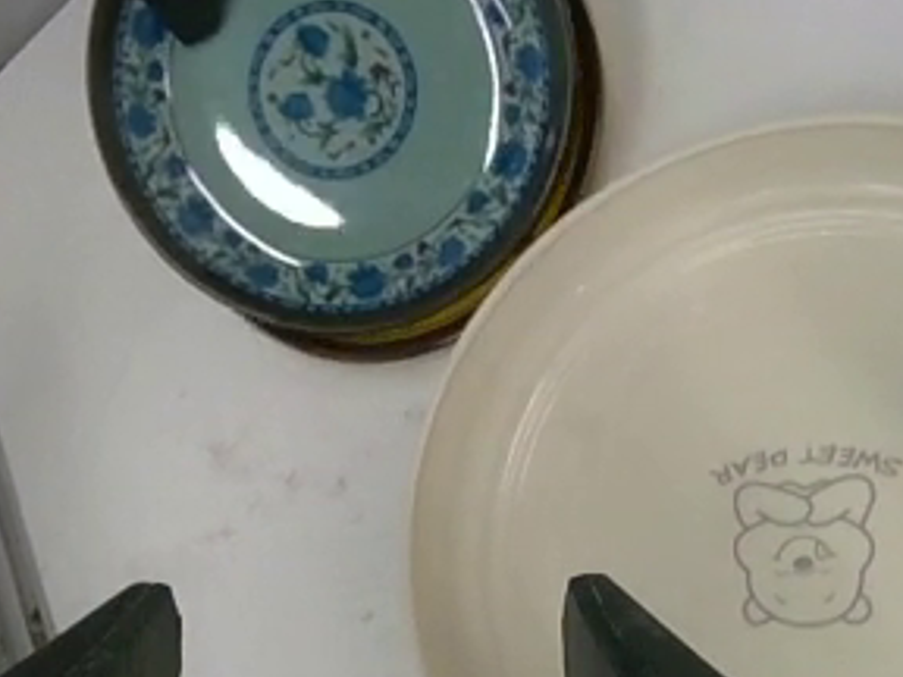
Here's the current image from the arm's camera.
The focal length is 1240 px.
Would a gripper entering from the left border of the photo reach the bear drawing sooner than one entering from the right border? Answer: No.
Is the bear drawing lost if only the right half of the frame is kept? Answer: No.
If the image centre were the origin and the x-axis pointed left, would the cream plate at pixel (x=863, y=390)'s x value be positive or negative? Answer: Negative.
